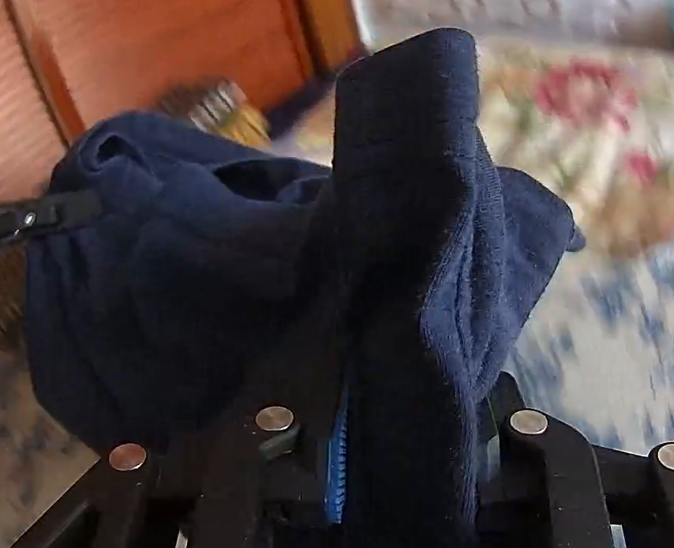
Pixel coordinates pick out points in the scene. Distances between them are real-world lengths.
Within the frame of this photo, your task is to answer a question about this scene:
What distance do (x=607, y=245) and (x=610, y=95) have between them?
0.477 meters

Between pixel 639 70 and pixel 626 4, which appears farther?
pixel 626 4

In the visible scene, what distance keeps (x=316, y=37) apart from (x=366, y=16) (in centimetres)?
101.8

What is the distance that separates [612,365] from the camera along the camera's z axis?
210 millimetres

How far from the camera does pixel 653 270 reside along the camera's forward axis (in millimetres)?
238

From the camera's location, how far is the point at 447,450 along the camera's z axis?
76 millimetres

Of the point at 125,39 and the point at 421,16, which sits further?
the point at 421,16

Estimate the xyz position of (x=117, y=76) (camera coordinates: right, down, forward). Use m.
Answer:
(-0.466, -0.385, 0.877)

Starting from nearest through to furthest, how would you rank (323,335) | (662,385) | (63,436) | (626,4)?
(323,335) < (662,385) < (63,436) < (626,4)

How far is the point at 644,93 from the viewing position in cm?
83.4

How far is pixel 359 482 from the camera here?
8.2 centimetres

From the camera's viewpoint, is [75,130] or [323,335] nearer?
[323,335]

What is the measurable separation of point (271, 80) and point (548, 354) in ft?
3.801

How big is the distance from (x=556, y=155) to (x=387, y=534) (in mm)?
825

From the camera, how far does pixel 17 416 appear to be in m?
0.284

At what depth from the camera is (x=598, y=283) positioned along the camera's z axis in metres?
0.247

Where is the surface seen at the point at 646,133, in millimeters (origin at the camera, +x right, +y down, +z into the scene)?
(576, -249, 747)

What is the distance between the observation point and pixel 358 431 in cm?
8.5

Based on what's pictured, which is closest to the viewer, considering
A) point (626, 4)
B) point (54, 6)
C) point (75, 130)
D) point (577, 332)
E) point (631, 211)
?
point (577, 332)

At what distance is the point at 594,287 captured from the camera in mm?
247

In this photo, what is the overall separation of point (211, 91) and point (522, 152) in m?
0.606

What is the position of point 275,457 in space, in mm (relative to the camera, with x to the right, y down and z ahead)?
(-10, 30, 74)

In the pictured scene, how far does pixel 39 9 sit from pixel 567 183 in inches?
39.54
